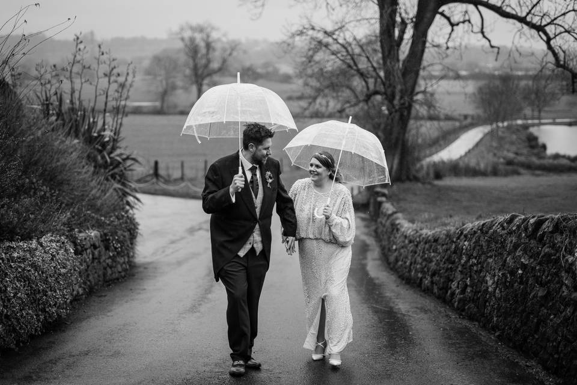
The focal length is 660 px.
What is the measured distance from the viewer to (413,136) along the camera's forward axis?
28.3m

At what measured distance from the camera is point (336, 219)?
6.37m

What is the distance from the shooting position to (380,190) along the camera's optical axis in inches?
851

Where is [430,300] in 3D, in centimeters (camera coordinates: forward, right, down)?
(982, 212, 161)

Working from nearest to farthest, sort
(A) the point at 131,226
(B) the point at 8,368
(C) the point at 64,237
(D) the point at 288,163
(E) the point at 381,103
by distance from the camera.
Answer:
(B) the point at 8,368 < (C) the point at 64,237 < (A) the point at 131,226 < (E) the point at 381,103 < (D) the point at 288,163

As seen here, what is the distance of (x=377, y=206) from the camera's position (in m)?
20.7

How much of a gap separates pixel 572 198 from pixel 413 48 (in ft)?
26.8

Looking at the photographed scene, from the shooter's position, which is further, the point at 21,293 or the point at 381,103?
the point at 381,103

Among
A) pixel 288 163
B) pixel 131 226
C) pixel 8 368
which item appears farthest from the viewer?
pixel 288 163

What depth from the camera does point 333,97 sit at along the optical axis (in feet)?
83.7

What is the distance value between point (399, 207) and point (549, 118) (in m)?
68.4

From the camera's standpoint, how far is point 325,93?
1000 inches

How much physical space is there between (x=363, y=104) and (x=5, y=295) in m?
21.7

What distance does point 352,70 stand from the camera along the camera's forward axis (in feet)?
82.5

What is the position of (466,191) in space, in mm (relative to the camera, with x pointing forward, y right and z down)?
(24641, 6632, -34)

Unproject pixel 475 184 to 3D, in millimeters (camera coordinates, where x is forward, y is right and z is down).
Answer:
(27828, 7870, -342)

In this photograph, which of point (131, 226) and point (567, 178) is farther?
point (567, 178)

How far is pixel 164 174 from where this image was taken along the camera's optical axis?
1341 inches

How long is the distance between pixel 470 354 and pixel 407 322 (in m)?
1.62

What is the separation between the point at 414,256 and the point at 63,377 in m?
6.99

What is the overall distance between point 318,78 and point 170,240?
11.1 meters

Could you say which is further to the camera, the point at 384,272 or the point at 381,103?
the point at 381,103

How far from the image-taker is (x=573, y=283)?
228 inches
